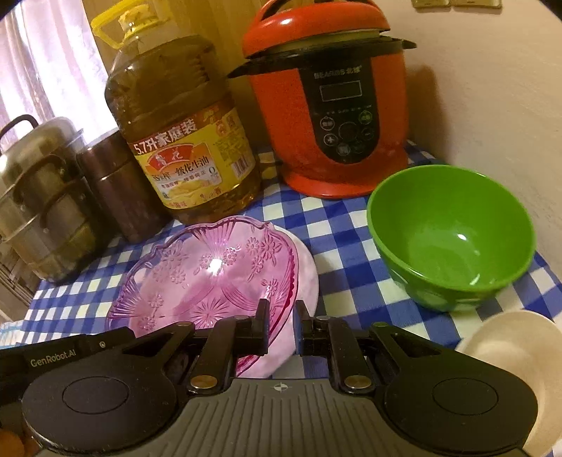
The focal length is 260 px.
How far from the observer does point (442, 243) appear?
230 millimetres

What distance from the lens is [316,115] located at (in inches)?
10.24

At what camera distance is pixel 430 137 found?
370 millimetres

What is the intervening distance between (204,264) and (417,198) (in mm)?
237

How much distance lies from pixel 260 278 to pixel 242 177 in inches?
6.96

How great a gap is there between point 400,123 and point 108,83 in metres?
0.378

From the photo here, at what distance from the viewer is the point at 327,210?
1.110ft

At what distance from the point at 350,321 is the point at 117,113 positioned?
0.370 metres

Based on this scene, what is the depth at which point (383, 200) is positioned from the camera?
0.725 ft

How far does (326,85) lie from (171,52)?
0.185 meters

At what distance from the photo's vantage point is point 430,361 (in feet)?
0.197

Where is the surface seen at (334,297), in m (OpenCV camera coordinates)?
(0.052, 0.052, 0.243)

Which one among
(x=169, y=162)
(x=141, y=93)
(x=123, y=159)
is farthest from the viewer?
(x=123, y=159)

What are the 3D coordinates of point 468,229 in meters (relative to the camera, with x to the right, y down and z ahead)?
(0.190, -0.013, 0.215)

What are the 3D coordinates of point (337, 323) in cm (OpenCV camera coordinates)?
(2.1, 2.9, 9.0)

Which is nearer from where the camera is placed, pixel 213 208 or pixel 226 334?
pixel 226 334

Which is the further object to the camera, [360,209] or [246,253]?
[360,209]

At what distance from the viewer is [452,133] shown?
30.6 centimetres

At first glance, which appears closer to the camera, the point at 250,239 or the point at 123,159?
the point at 250,239

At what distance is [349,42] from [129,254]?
45.3cm

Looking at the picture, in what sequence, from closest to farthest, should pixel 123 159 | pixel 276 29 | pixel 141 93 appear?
pixel 276 29 → pixel 141 93 → pixel 123 159

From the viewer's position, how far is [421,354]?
6.8 cm

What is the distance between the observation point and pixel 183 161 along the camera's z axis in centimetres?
30.5
